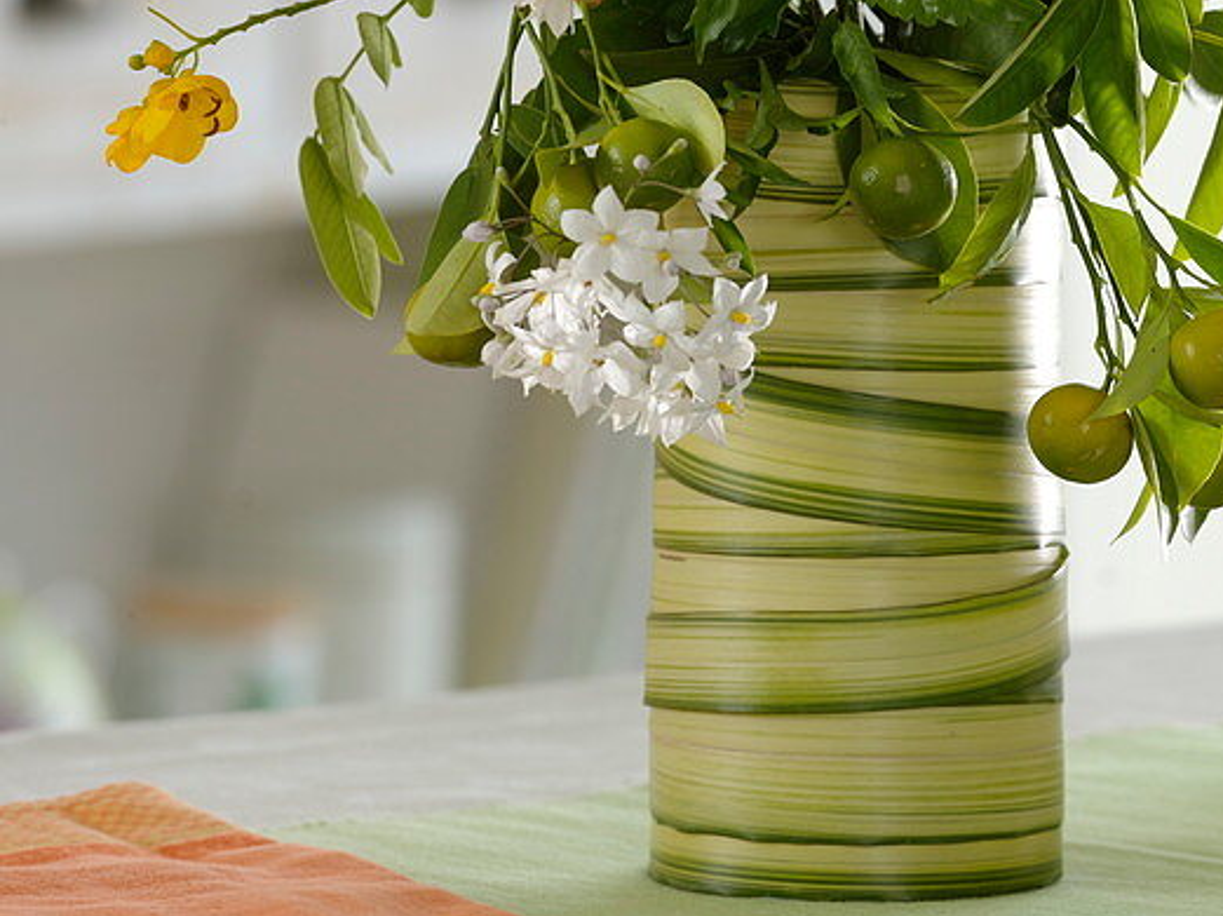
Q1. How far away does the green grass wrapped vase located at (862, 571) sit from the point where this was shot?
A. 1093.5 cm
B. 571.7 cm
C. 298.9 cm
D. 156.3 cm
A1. D

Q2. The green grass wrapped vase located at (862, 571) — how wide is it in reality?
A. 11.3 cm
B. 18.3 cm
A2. A

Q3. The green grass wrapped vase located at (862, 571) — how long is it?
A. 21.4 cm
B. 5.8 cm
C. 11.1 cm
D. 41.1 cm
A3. A

